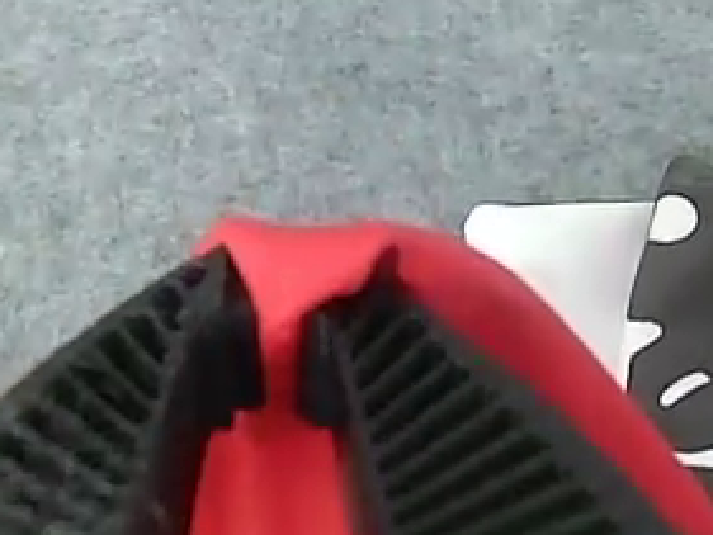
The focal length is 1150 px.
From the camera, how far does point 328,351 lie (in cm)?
12.6

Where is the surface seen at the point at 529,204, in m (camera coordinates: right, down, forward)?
(0.038, -0.014, 0.253)

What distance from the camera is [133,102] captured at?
26.5 centimetres

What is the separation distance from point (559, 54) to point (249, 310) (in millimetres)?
155

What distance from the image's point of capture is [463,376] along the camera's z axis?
11.5cm

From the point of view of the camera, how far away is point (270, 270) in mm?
134

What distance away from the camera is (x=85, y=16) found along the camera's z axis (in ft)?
0.900

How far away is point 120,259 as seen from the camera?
25.3cm

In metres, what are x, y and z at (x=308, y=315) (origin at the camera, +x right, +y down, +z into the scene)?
(-0.005, 0.005, 0.131)

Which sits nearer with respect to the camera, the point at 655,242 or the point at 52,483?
the point at 52,483

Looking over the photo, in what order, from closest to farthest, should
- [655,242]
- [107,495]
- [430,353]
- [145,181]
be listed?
[107,495] < [430,353] < [655,242] < [145,181]

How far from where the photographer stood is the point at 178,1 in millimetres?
273

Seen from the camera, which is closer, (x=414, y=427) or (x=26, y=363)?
(x=414, y=427)

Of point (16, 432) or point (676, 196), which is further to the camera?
point (676, 196)

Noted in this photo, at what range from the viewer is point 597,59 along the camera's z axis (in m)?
0.263

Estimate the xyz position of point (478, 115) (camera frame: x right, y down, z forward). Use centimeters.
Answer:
(2.8, -3.4, 26.0)

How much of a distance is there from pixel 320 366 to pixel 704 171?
0.432 feet

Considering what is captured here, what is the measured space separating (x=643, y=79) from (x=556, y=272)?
0.056 meters

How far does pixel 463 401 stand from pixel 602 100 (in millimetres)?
164

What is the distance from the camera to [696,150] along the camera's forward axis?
25.4 centimetres

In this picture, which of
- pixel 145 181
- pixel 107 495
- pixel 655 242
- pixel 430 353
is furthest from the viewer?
pixel 145 181

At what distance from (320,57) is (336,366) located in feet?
0.510

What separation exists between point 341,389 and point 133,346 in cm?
2.2
